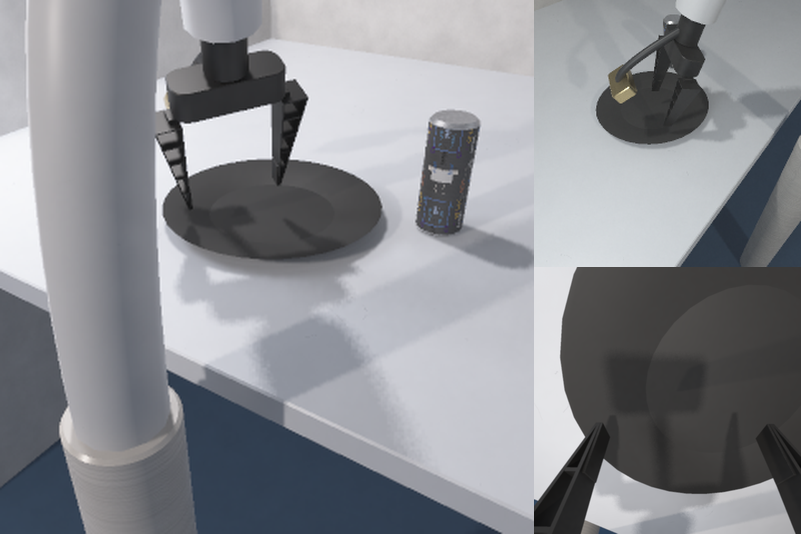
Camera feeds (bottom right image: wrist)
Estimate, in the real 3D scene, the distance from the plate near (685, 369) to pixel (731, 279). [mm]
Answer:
63mm.
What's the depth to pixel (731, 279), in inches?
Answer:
3.7in.
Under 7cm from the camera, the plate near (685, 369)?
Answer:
No.
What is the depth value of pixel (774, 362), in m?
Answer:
0.127m.
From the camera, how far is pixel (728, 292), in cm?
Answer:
9.9cm.
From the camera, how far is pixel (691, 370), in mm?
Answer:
123mm.
